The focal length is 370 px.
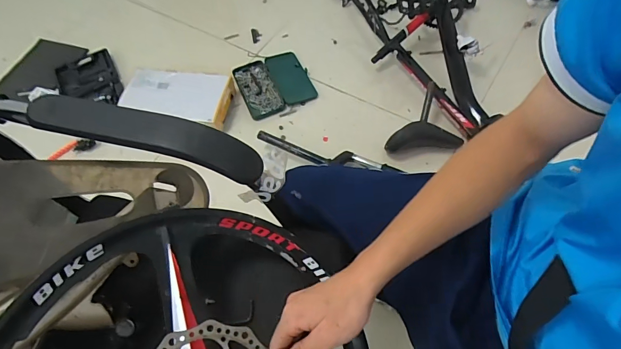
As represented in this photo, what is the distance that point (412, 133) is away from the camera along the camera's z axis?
1.07m

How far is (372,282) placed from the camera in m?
0.36

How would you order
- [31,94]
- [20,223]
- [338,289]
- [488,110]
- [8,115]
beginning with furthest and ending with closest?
[31,94]
[488,110]
[8,115]
[20,223]
[338,289]

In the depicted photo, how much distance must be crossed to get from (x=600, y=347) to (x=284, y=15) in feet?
4.65

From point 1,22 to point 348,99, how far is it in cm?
146.0

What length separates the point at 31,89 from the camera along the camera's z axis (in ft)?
4.35

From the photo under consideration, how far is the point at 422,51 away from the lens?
54.89 inches

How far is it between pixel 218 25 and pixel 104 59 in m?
0.45

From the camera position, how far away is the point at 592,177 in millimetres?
277

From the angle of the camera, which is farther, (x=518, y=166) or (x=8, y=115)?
(x=8, y=115)

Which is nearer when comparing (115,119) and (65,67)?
(115,119)

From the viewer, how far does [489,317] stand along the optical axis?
438 mm

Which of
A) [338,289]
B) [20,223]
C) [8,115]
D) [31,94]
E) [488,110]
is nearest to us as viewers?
[338,289]

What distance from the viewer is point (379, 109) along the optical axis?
122.6 cm

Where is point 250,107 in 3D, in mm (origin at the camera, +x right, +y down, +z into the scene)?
(-207, -231, 1258)

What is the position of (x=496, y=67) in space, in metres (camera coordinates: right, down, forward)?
(0.670, -0.385, 1.319)

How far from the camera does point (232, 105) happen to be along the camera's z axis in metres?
1.25

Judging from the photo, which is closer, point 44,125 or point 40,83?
point 44,125

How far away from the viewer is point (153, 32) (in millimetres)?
1524

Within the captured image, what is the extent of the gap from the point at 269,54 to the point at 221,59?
0.19m

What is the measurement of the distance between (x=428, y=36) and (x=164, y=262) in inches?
49.68

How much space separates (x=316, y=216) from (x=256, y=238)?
115 mm

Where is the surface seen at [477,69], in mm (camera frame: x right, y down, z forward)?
(595, -373, 1310)
